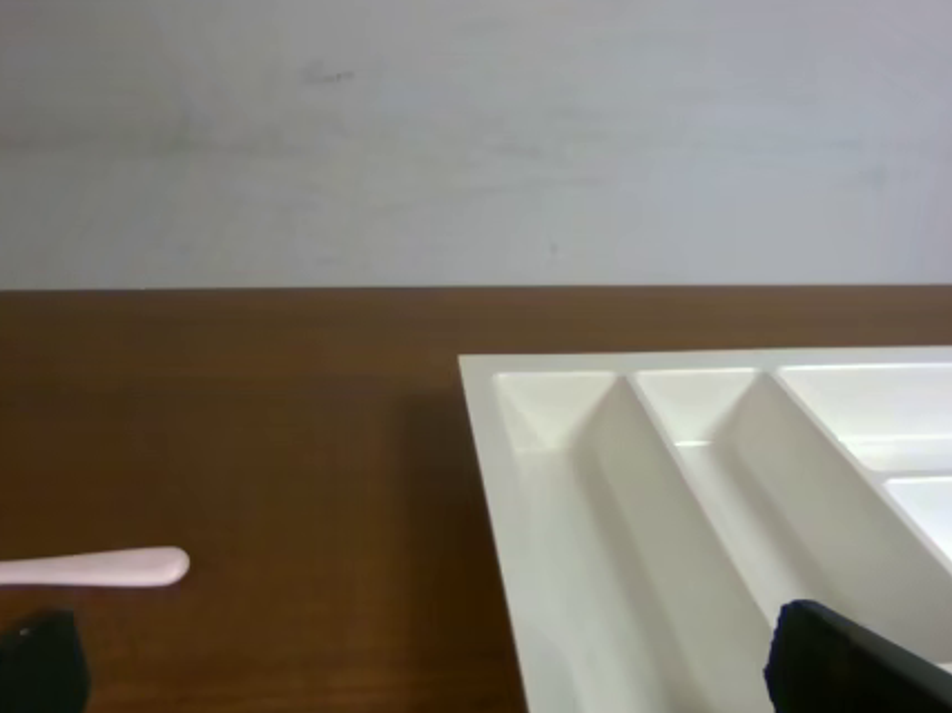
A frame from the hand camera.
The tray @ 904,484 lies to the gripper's right.
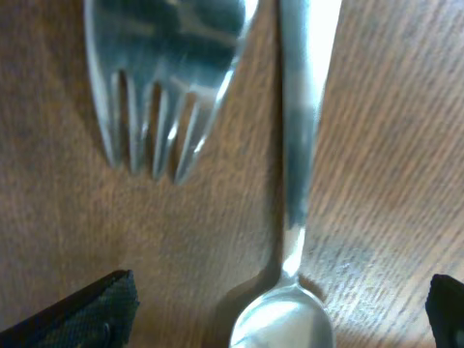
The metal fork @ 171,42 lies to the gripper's left.
